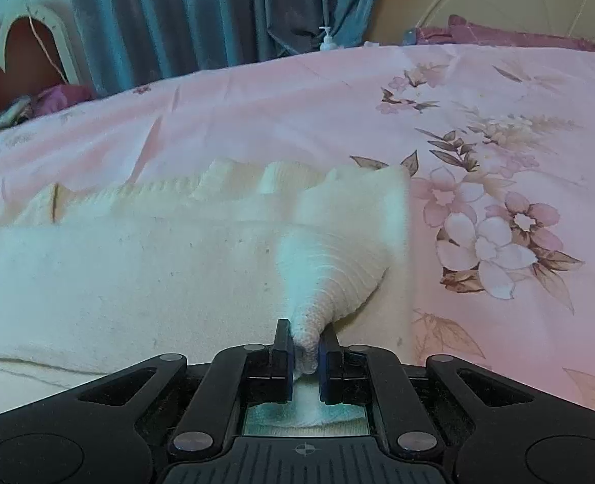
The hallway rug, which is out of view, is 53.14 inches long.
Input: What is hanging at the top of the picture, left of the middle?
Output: It is a blue-grey curtain hanging in folds.
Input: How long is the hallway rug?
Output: 53.14 inches
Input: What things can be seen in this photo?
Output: Cream knitted garment, floral sheet, blue-grey curtain, pump bottle, black gripper
Input: Find which of the ribbed cuff at column 331, row 279 and the spot at pixel column 19, row 328 lies farther from the camera.
Output: spot at pixel column 19, row 328
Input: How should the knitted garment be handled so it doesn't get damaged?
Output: Grip gently and avoid stretching it
